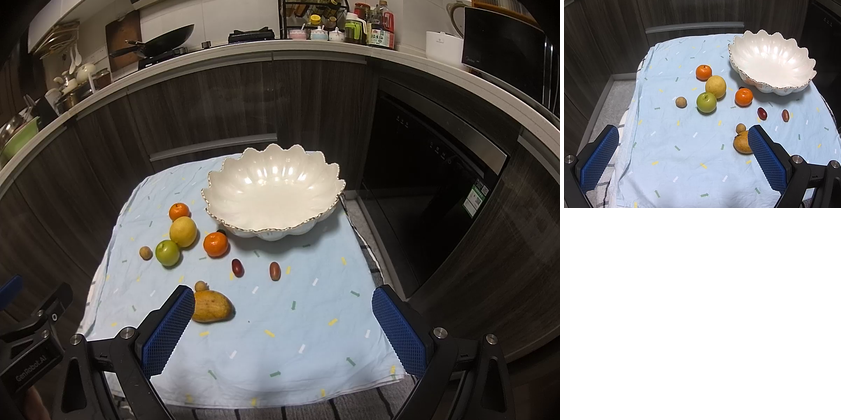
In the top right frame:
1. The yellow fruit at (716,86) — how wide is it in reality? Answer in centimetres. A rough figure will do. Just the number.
6
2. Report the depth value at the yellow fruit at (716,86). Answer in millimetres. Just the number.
376
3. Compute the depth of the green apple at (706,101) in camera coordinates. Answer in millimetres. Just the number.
355
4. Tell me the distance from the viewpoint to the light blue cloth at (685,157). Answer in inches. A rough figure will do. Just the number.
12
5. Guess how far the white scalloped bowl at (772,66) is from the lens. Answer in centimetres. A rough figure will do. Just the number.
46
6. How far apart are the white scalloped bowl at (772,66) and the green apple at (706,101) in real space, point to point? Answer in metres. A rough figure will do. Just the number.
0.28
